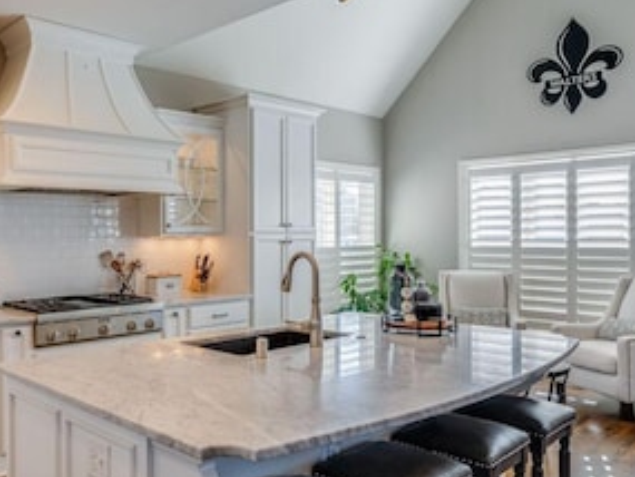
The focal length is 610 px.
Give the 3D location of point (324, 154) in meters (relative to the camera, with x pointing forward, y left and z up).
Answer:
(6.29, -0.03, 0.84)

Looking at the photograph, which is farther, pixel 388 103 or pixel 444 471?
pixel 388 103

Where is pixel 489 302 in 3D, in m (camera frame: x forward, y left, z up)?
(5.69, -1.48, -0.57)

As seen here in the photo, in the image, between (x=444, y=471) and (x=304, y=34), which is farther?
(x=304, y=34)

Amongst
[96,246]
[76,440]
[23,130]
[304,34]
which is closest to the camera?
[76,440]

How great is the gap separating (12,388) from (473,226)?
513 cm

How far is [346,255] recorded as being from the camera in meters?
6.49

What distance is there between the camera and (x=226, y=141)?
4892mm

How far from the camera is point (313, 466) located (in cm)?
197

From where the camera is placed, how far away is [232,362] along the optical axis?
7.20ft

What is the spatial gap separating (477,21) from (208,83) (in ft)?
9.39

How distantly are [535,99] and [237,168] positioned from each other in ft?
9.89

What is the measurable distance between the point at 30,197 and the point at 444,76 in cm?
439

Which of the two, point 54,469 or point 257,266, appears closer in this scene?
point 54,469

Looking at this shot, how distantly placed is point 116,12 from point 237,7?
2.33 feet

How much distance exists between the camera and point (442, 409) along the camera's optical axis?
5.73 ft

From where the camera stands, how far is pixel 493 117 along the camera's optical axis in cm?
630

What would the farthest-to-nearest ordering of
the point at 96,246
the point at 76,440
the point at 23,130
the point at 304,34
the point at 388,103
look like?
1. the point at 388,103
2. the point at 304,34
3. the point at 96,246
4. the point at 23,130
5. the point at 76,440

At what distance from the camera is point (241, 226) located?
4.79m

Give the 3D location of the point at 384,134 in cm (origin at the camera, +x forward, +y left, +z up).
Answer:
(706, -70, 115)

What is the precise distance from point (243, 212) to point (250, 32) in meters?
1.48

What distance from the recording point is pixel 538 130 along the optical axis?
6033 millimetres

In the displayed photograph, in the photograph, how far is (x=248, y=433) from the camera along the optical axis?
1.43 m
